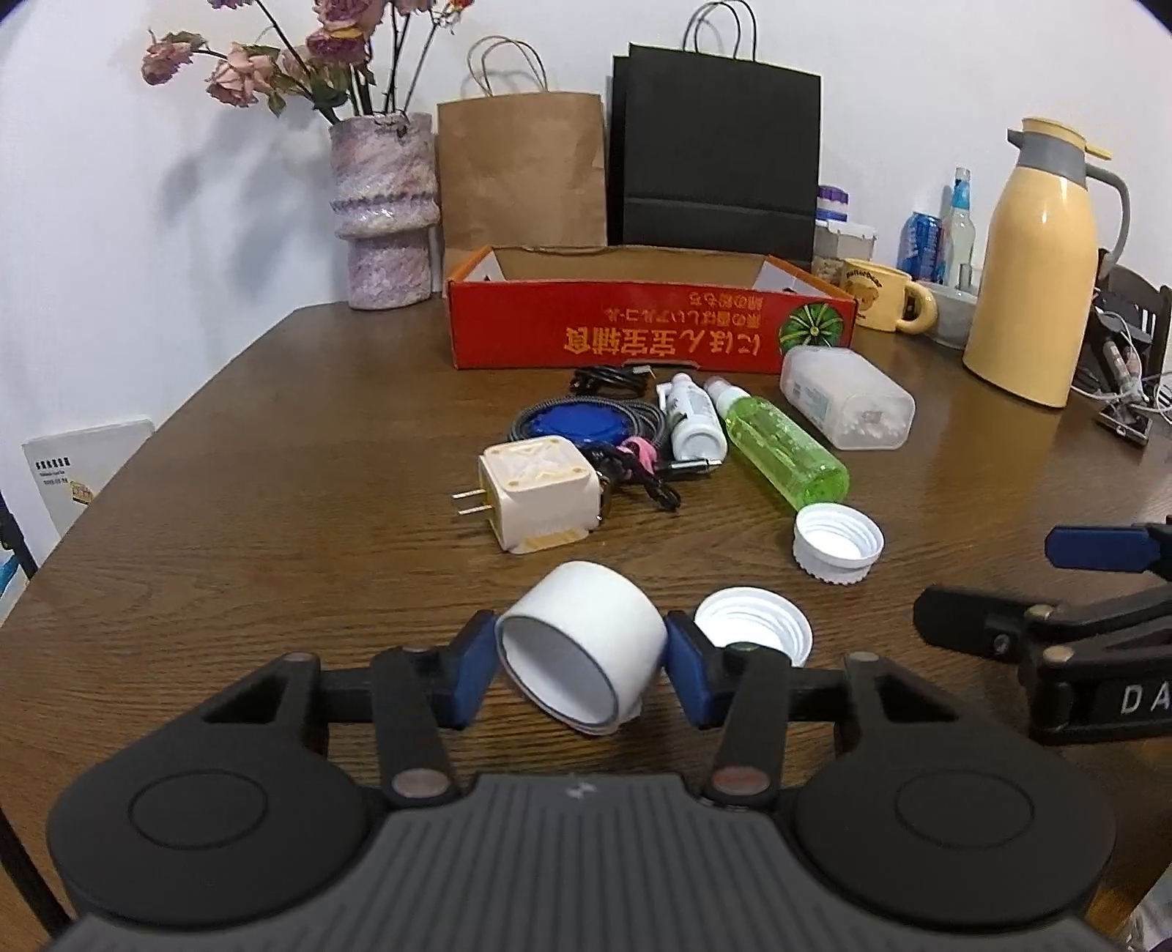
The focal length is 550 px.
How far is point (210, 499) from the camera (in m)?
0.26
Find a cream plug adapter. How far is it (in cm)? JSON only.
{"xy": [538, 492], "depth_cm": 21.7}
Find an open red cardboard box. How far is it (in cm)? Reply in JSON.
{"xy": [648, 337], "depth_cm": 40.5}
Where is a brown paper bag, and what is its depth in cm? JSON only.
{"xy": [521, 173], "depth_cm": 58.0}
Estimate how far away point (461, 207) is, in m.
0.60
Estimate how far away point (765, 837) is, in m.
0.05
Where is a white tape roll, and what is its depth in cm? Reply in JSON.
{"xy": [583, 647], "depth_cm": 12.5}
